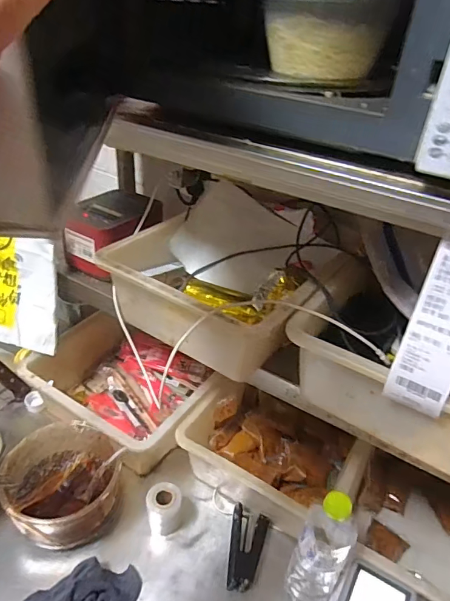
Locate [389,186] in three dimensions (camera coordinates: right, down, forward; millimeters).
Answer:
(150, -103, 398)

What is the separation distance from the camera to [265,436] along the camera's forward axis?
0.81 metres

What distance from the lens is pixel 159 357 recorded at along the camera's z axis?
977 mm

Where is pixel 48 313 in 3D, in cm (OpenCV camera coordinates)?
(-31.9, 2.4, 79.3)

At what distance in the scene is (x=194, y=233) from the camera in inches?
28.56

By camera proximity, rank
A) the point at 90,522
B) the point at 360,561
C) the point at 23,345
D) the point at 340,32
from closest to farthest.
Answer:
1. the point at 340,32
2. the point at 360,561
3. the point at 90,522
4. the point at 23,345

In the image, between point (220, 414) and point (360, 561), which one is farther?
point (220, 414)

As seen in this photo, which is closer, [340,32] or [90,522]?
[340,32]

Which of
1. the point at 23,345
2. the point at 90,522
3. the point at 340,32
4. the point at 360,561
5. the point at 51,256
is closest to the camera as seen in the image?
the point at 340,32

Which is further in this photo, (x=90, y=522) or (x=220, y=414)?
(x=220, y=414)

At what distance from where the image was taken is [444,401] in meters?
0.42

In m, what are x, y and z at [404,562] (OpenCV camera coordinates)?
(0.287, 0.418, 0.700)

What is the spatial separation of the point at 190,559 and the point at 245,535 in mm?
91

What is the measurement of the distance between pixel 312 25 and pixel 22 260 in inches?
22.66

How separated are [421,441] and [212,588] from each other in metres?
0.40

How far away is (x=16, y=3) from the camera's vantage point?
0.16 meters

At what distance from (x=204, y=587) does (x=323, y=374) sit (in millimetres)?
385

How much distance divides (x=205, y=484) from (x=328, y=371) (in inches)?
15.10

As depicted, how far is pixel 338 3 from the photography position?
452 millimetres

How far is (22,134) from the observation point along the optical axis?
0.659 feet

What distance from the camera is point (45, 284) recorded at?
0.76m

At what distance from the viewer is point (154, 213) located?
2.533 ft

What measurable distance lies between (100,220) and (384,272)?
1.501ft
